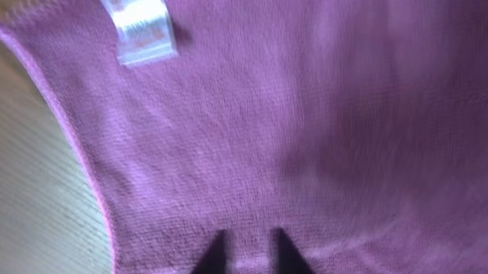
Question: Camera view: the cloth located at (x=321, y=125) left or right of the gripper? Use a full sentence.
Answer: Relative to the gripper, the cloth located at (x=321, y=125) is on the right.

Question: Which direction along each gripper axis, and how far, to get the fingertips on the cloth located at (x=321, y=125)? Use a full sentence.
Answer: The gripper should go 33 millimetres to the right, 30 millimetres up and 43 millimetres forward.

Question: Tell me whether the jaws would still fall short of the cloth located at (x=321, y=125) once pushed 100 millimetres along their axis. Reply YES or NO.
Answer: NO

